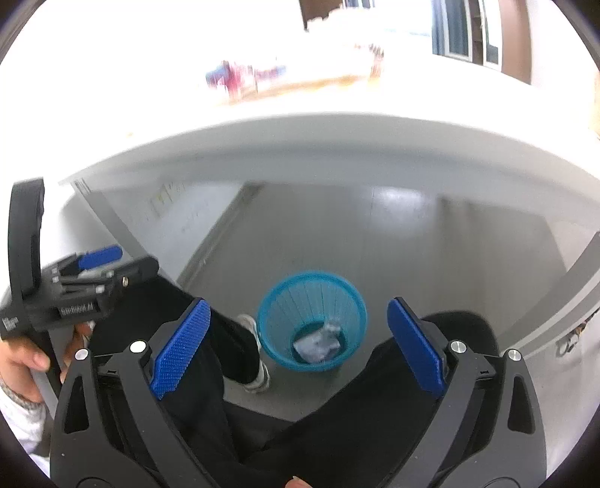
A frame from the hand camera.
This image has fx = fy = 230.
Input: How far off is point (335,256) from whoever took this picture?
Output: approx. 94.8 cm
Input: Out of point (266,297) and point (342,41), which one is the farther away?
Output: point (266,297)
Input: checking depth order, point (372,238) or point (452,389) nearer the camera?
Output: point (452,389)
